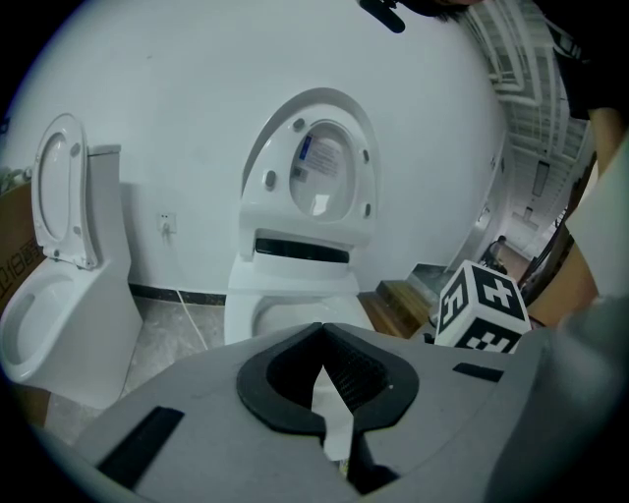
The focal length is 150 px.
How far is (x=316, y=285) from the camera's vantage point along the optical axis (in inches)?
17.27

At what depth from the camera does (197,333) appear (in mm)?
516

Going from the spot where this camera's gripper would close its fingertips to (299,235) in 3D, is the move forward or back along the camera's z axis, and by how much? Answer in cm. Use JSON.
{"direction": "forward", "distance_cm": 28.6}

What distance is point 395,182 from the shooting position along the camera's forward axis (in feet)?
2.197

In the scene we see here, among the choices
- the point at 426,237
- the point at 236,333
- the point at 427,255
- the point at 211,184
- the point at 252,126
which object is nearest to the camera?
the point at 236,333

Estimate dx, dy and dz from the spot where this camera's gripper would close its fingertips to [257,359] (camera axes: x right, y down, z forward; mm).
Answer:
(-38, 0, -50)

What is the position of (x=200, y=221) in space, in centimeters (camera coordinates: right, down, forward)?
(-44.0, -10.9, 47.0)

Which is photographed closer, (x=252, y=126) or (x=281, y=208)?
(x=281, y=208)

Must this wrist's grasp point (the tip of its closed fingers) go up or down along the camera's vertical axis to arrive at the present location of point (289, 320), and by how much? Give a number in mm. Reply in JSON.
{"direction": "down", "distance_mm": 189}

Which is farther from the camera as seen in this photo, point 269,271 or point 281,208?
point 269,271

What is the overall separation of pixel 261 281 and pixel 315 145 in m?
0.437

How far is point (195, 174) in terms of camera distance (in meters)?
0.387

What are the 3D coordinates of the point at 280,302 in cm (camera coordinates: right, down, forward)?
(-12.7, 17.6, 48.1)

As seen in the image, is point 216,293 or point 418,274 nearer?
point 216,293

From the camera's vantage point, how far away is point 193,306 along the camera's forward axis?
24.21 inches

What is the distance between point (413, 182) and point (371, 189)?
478 mm

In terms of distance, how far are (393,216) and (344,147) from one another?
0.515m

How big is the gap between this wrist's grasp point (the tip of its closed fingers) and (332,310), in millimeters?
419

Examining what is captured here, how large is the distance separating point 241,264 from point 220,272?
1.070ft

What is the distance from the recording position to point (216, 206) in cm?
46.9

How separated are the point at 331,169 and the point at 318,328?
0.480 meters

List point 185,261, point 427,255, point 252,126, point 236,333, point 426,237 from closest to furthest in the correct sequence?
point 236,333 → point 252,126 → point 185,261 → point 426,237 → point 427,255

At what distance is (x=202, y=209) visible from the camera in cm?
45.4

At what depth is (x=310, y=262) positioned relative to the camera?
422mm

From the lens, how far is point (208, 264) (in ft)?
1.841

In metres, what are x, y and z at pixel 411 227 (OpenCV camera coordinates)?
(0.622, -0.153, 0.889)

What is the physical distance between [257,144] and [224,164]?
0.689ft
